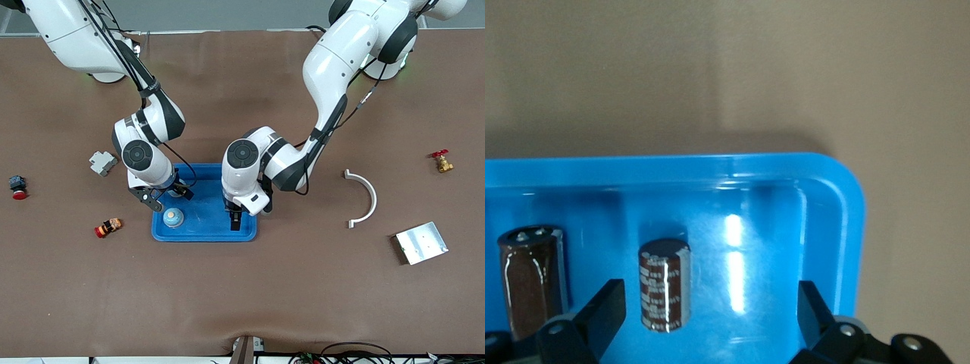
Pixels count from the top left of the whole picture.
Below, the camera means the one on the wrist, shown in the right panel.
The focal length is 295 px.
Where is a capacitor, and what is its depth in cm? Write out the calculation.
Position in the image: (665, 284)
Edges: (664, 238), (664, 332)
Size in the image = 332 − 238 = 94 px
Physical size ≈ 5.4 cm
Distance from the camera = focal length × physical size ÷ size in the image = 295 × 5.4 ÷ 94 = 16.9 cm
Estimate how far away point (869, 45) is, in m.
0.171
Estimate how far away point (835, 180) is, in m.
0.155
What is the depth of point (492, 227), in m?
0.171
